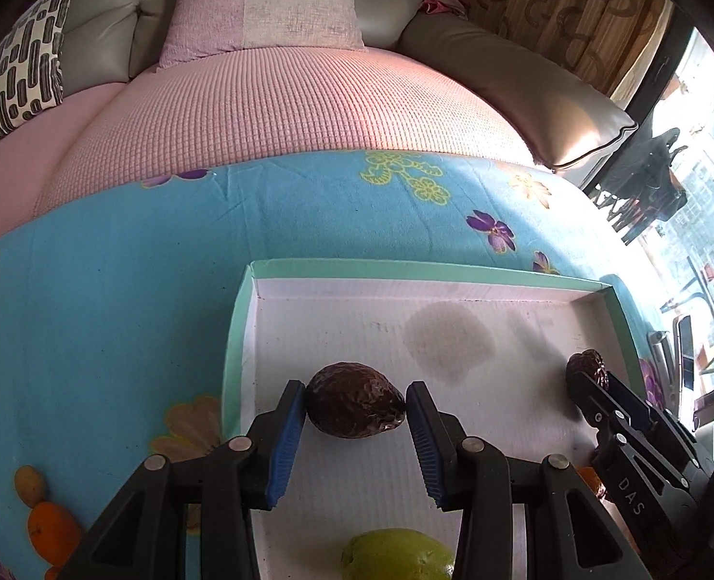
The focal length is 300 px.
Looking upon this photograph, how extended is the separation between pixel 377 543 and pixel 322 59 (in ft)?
1.82

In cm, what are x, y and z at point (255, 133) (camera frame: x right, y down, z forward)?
(-9.8, -15.6, 25.1)

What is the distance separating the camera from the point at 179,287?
0.15 meters

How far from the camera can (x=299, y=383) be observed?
110 millimetres

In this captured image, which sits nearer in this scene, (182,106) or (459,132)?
(182,106)

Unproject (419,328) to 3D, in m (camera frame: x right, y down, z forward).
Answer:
(0.036, 0.022, 0.164)

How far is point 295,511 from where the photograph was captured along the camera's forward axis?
0.10 m

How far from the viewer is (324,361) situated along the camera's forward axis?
143 mm

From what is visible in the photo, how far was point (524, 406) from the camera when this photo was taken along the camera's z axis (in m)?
0.15

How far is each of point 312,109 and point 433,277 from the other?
0.798ft

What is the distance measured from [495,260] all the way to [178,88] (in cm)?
43.6

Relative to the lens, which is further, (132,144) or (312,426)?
(132,144)

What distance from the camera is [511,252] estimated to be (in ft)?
0.72

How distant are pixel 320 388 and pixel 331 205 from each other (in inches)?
5.32

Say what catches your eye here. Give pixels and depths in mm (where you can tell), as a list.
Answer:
- dark brown avocado-like fruit [347,406]: 103 mm
- green fruit [395,568]

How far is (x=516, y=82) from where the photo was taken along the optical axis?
40.2cm

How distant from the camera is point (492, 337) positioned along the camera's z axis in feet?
0.56

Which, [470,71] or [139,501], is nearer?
[139,501]
